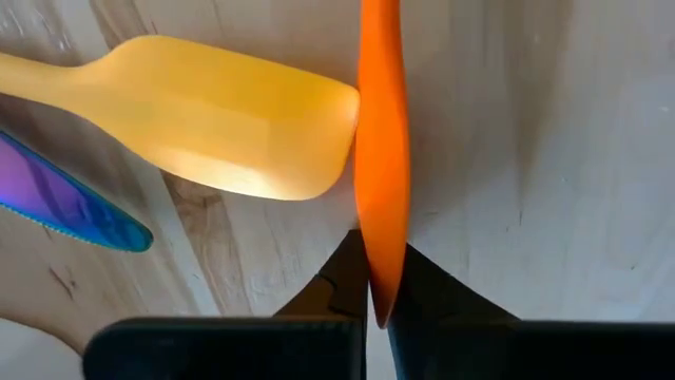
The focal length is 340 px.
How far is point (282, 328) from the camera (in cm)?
3.5
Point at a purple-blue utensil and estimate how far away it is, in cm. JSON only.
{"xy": [58, 195], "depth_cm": 8.4}
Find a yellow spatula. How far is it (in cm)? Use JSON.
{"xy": [228, 133], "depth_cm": 7.7}
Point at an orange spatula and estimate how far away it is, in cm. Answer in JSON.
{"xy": [382, 158], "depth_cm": 7.5}
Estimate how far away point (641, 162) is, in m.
0.09
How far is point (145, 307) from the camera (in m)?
0.11
